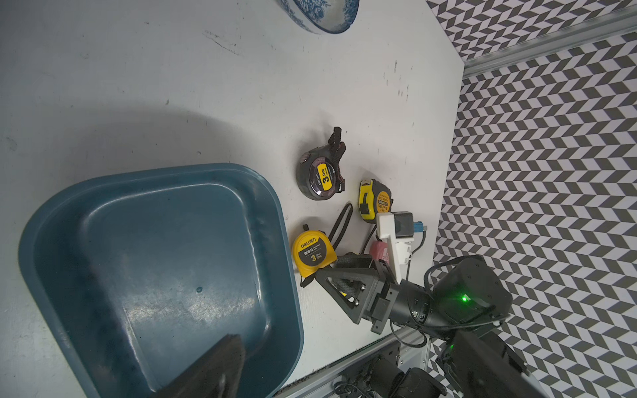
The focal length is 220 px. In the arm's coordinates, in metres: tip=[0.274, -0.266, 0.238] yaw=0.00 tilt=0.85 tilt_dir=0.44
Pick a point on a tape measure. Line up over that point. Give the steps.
Tape measure: at (375, 196)
Going straight down, the gripper lands at: (193, 237)
Gap right in the image ~ 0.280 m
Gap up in the image ~ 0.025 m
Image right, in the arm's axes = (cos(yaw), sin(yaw)) = (cos(0.00), sin(0.00)) = (1.000, 0.000)
Image up, in the arm's axes = (-sin(yaw), cos(yaw)) = (0.000, 1.000)
Move = gap right * image right + gap up * image up = 0.280 * (1.000, 0.000) + 0.025 * (0.000, 1.000) = (0.280, 0.025) m
Target = tip + move = (0.274, -0.266) + (0.280, 0.025) = (0.554, -0.241) m
Length of the move = sqrt(0.280**2 + 0.025**2) = 0.281 m
Already lined up (within 0.02 m)? 0.281 >= 0.02, so no
